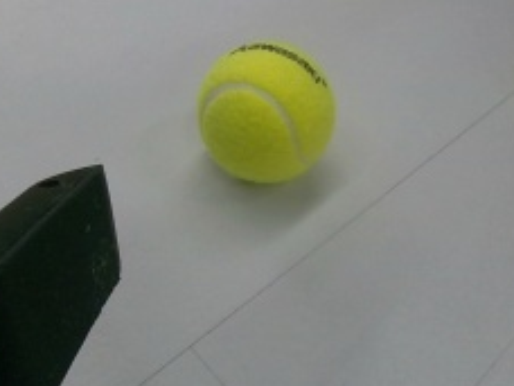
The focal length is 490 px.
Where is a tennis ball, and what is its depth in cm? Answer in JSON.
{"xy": [269, 109], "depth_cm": 20.6}
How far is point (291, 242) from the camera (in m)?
0.232
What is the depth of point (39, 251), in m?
0.072
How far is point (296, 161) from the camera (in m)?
0.222
